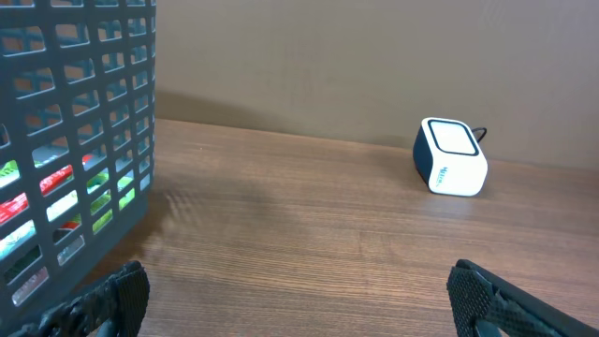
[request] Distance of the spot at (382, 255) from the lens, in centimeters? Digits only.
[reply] 35.1
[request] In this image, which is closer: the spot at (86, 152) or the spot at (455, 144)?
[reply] spot at (86, 152)
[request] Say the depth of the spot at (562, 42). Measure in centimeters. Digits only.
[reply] 52.5
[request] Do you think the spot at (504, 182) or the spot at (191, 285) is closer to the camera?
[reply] spot at (191, 285)
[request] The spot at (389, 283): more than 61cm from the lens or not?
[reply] no
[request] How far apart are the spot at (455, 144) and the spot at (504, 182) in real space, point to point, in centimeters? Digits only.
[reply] 15.0
